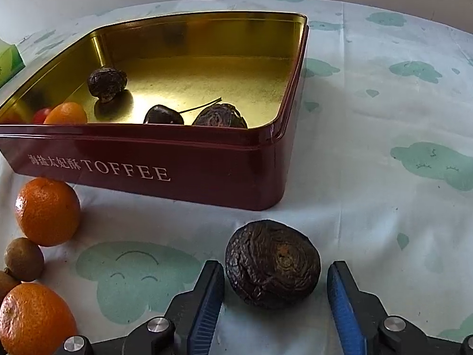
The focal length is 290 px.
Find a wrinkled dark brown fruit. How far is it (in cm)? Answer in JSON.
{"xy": [273, 263], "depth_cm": 10.6}
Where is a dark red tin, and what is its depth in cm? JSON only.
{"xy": [163, 176], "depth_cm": 14.1}
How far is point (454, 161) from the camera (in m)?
0.175
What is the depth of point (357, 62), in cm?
26.3
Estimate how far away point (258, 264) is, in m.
0.105
